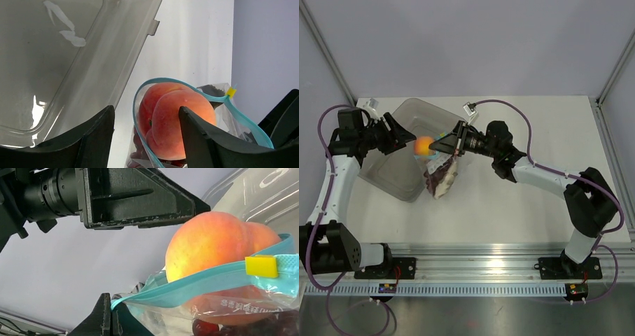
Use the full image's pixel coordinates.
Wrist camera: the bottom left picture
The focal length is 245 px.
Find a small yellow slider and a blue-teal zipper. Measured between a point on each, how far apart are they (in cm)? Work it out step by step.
Small yellow slider: pixel (261, 266), depth ≈ 12.2 cm
Blue-teal zipper: pixel (204, 276), depth ≈ 12.5 cm
Offset in the image plane ≈ 2.9 cm
Depth offset = 12.5 − 12.2 = 0.3 cm
Distance = √(offset in the image plane² + depth offset²) = √(2.9² + 0.3²) = 2.9 cm
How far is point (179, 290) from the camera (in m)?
0.125
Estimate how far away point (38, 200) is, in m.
0.263
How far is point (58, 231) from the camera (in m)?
0.633
